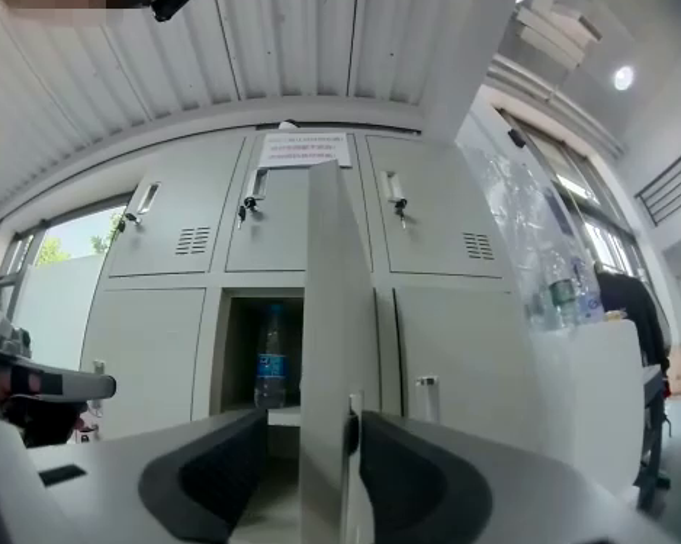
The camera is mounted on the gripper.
In camera coordinates, the open locker door seen at <330, 296> has a depth of one hundred fourteen millimetres.
The Euclidean distance from the open locker door seen at <330, 296> to pixel <379, 145> measures five hundred seventy-two millimetres.
The photo places pixel <340, 337> at a depth of one hundred eight millimetres.
Of pixel <266, 347> and pixel <221, 340>, the camera is closer to pixel <221, 340>.
The range from the camera to pixel <379, 145> is five hundred fifty-five millimetres.
A straight line from pixel <243, 250> to pixel <408, 227> would be three hundred twenty-one millimetres long.
The distance between the camera and pixel <243, 250> comes out to three hundred seventy-eight millimetres.
